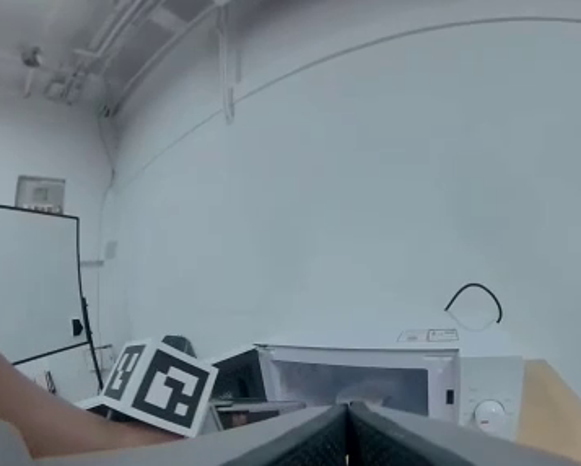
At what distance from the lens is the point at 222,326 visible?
4.021 feet

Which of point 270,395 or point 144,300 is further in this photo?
point 144,300

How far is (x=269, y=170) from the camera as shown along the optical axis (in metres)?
1.138

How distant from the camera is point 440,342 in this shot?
26.6 centimetres

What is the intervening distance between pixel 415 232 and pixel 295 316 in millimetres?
583

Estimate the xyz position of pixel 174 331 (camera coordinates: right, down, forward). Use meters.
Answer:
(-0.759, 0.591, 1.476)

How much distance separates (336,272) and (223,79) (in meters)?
1.313

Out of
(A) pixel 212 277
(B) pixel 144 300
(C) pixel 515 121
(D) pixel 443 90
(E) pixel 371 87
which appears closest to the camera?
(C) pixel 515 121

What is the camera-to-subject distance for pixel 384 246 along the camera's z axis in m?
0.806

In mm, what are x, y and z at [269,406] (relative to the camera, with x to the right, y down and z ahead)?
(-29, 172, 215)

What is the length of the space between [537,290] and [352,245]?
0.655 m

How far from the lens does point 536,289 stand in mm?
500

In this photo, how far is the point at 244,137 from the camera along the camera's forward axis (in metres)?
1.260

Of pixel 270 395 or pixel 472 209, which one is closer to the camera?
pixel 270 395

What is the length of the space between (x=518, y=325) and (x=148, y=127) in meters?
2.604

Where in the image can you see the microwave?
(386, 382)

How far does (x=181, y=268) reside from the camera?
1.456 metres

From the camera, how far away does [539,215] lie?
0.526 metres
